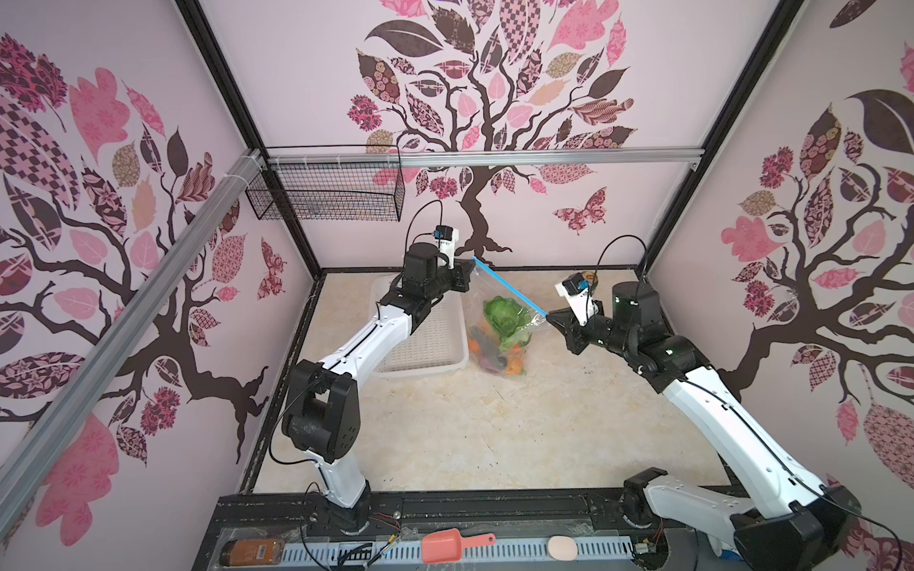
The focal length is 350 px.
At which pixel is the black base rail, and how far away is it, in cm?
(606, 515), 74.8 cm
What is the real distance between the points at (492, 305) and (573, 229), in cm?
52.5
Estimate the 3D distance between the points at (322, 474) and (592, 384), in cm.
71.1
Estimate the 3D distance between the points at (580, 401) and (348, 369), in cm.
66.2
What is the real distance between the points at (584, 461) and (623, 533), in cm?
15.5
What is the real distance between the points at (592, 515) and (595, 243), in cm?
82.5
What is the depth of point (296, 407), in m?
0.482
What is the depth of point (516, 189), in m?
1.060
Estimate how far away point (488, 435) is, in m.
0.875
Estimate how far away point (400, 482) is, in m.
0.808
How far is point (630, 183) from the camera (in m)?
1.048
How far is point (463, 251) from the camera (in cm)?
123.4
